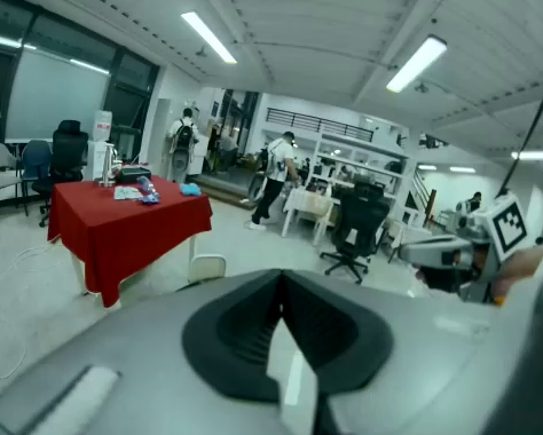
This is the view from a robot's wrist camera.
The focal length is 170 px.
**Question:** Checking: how far is the spot at pixel x=256, y=221 from my camera right now? Answer in a sentence.
**Answer:** The spot at pixel x=256, y=221 sits about 2.85 meters away.

**Question:** I'm wondering how far the spot at pixel x=351, y=93 is from the spot at pixel x=293, y=232. Answer in a sentence.
**Answer:** It's about 3.16 meters.

**Question:** Depth to the spot at pixel x=345, y=50, please. Tell me briefly.
**Answer:** Somewhere near 1.61 meters.

**Question:** For this image, is the camera closer to the spot at pixel x=293, y=232 or not, when compared with the spot at pixel x=175, y=190? (yes/no)
**Answer:** No

**Question:** Say the depth of the spot at pixel x=386, y=45. Tell me briefly.
**Answer:** 1.15 meters from the camera.

**Question:** Judging by depth only, is the spot at pixel x=351, y=93 nearer to the viewer than the spot at pixel x=125, y=234? (yes/no)
**Answer:** No

**Question:** Any idea how far the spot at pixel x=386, y=45 is from the spot at pixel x=256, y=221? Answer in a sentence.
**Answer:** It comes to 3.09 meters.

